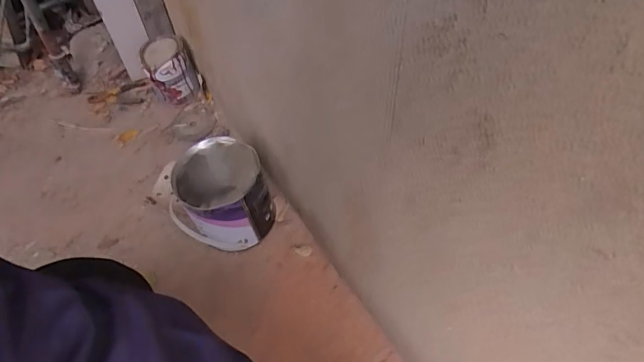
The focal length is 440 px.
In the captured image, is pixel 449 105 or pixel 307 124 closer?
pixel 449 105

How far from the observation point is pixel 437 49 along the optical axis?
283 millimetres

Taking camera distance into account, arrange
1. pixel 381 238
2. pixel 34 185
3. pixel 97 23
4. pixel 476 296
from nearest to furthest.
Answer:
pixel 476 296 → pixel 381 238 → pixel 34 185 → pixel 97 23

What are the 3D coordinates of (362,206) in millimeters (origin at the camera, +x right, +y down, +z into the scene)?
(48, 30, 521)

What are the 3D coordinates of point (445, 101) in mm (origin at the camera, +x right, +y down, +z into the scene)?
(85, -55, 301)

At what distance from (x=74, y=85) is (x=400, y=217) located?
3.373 feet

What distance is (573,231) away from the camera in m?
0.25

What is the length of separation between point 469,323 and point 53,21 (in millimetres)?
1500

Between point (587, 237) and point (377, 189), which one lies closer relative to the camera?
point (587, 237)

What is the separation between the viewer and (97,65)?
3.798ft

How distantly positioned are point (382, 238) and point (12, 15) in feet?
4.35

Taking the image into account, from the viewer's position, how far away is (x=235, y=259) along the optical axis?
813mm

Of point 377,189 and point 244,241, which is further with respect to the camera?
point 244,241

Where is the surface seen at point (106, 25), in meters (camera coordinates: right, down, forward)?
(-0.543, -0.393, 1.104)

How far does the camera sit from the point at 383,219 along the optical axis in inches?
19.05

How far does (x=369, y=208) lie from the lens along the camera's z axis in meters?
0.50

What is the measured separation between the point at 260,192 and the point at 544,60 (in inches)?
22.62

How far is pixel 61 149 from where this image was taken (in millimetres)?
1018

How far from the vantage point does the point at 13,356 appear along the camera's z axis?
22.5cm

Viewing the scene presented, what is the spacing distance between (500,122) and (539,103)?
3.4 cm

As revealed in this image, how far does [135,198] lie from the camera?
0.91 metres

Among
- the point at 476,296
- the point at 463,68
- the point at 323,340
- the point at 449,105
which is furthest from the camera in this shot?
the point at 323,340

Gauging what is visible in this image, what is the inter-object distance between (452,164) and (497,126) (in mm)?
61
